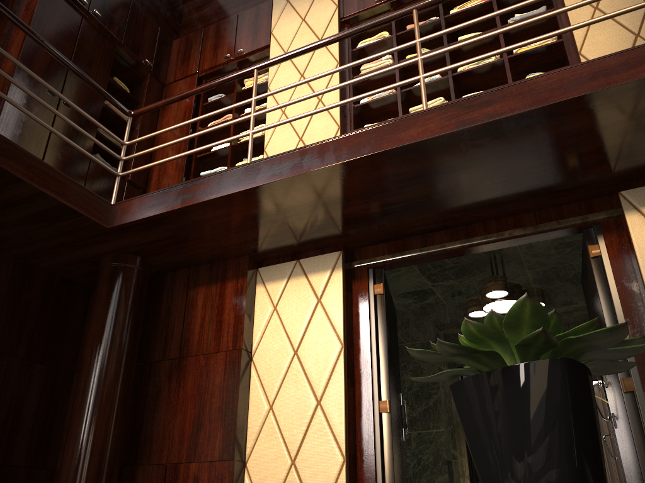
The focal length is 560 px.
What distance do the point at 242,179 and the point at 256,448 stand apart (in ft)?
4.80

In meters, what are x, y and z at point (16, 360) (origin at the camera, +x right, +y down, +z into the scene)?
(-1.87, 0.73, 3.42)

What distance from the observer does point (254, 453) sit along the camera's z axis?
9.97 ft

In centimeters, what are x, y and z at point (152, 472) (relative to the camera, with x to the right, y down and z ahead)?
(-97, 131, 317)

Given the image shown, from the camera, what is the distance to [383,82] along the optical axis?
4139 mm

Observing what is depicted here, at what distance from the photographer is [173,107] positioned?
4.79 meters

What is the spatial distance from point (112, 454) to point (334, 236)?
173cm

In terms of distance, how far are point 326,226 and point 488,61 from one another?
1584mm

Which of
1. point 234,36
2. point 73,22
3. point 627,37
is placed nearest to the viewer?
point 627,37

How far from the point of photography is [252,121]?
3.11 metres

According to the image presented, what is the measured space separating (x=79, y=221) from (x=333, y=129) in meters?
1.70

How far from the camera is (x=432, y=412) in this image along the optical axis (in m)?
4.29

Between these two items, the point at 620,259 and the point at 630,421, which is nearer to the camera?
the point at 630,421

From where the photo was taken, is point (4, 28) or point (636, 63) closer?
point (636, 63)

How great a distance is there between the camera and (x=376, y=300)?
329 centimetres

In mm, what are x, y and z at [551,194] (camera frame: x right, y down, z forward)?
(1184, -246, 2888)

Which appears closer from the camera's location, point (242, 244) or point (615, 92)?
point (615, 92)

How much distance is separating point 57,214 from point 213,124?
1.89 m

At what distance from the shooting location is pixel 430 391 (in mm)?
4365

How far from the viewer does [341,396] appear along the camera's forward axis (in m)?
2.96

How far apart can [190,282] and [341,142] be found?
5.06 feet

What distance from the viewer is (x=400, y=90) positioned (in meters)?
3.82

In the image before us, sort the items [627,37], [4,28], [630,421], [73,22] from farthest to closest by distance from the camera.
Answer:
[73,22] > [4,28] > [627,37] > [630,421]
